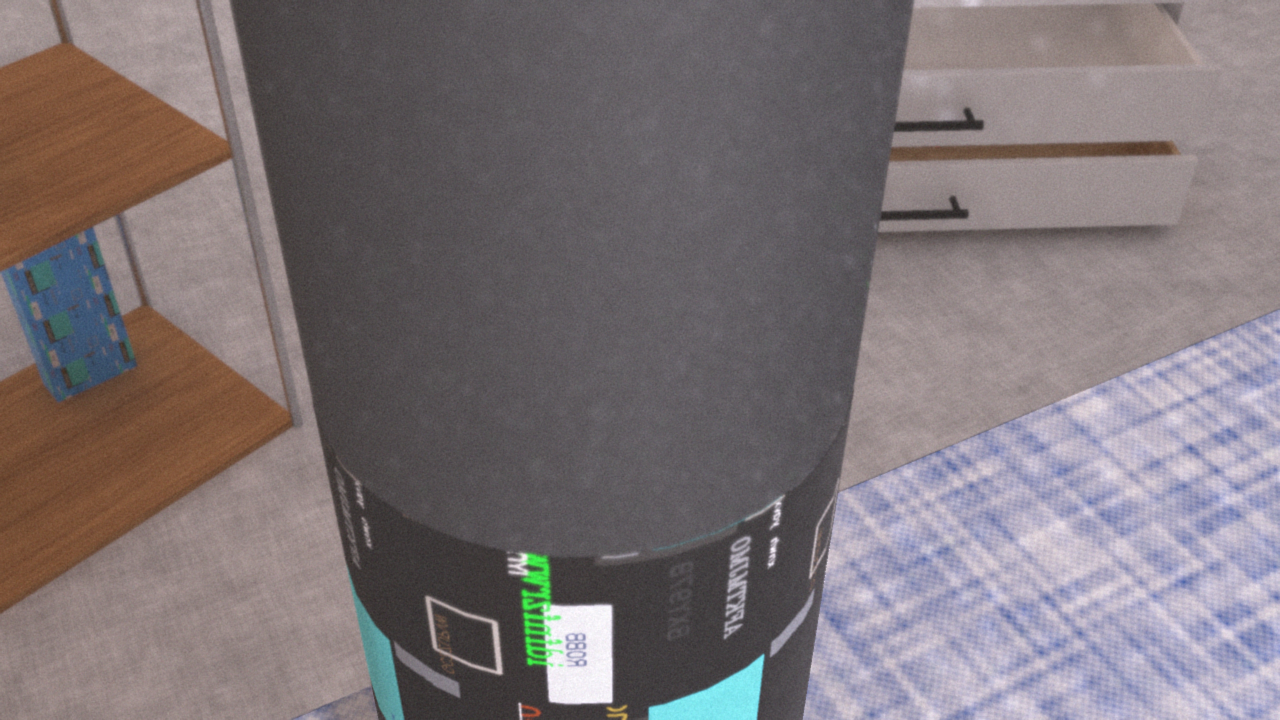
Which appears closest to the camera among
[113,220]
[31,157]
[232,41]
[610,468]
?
[610,468]

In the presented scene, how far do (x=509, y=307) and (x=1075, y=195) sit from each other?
1491 mm

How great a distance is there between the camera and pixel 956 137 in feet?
4.92

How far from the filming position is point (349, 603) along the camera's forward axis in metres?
1.19

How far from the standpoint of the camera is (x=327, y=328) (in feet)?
0.60

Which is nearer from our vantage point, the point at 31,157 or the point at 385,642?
the point at 385,642

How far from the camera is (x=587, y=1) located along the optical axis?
0.14 metres

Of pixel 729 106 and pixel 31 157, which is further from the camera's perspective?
pixel 31 157

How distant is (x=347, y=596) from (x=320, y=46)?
3.598 feet

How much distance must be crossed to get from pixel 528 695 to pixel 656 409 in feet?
0.21

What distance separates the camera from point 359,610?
0.775 feet

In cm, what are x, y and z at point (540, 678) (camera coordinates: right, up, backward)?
(-1.5, -4.9, -21.0)

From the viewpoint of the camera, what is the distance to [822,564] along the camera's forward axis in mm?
233

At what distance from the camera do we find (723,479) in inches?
7.36

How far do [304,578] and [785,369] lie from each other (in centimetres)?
109.2

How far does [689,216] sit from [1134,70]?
4.706 feet

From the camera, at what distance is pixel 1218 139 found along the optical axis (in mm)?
1756

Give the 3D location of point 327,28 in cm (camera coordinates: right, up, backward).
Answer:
(-3.3, 3.5, -14.4)

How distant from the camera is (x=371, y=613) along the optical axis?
0.23m

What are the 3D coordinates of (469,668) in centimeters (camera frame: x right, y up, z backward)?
(-2.7, -4.8, -21.4)

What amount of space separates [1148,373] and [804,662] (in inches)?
9.85

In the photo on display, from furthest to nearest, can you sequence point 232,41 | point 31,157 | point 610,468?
point 232,41, point 31,157, point 610,468

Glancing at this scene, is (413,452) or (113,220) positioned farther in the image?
(113,220)
